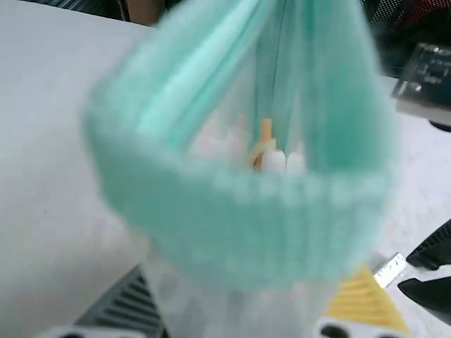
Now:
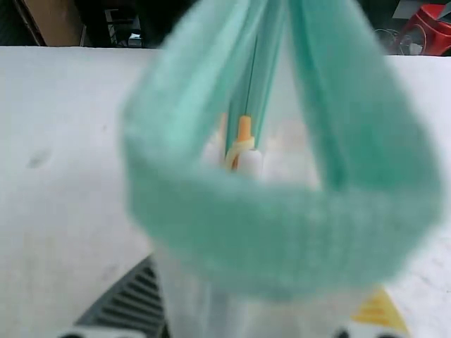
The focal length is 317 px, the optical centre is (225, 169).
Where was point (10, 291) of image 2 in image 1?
[73, 244]
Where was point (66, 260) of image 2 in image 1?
[127, 228]
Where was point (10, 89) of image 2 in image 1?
[102, 57]
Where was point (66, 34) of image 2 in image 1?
[148, 15]
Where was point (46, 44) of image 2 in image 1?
[129, 20]
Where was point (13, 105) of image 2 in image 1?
[103, 73]
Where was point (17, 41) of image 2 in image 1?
[105, 12]
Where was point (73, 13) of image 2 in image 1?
out of view
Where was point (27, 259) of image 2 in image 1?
[93, 219]
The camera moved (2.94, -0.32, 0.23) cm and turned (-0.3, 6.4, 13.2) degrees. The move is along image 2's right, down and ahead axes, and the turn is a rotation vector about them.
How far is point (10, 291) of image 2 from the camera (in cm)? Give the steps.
In image 1: (73, 244)
Lens distortion: small
With the camera's turn undone = (73, 244) rotated by (0.3, -6.4, -13.2) degrees = (50, 285)
Disparity in x = 50 − 10 = 40 px
Pixels from centre = 50 − 225 = -175 px
Depth = (focal length × move right − pixels from centre × move ahead) / disparity = (317 × 2.94 − (-175) × 0.23) / 40 = (931.98 − (-40.25)) / 40 = 972.23 / 40 = 24.3 cm
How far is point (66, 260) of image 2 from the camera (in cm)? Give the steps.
In image 1: (127, 228)
Lens distortion: small
With the camera's turn undone = (127, 228) rotated by (0.3, -6.4, -13.2) degrees = (104, 254)
Disparity in x = 104 − 66 = 38 px
Pixels from centre = 104 − 225 = -121 px
Depth = (focal length × move right − pixels from centre × move ahead) / disparity = (317 × 2.94 − (-121) × 0.23) / 38 = (931.98 − (-27.83)) / 38 = 959.81 / 38 = 25.3 cm
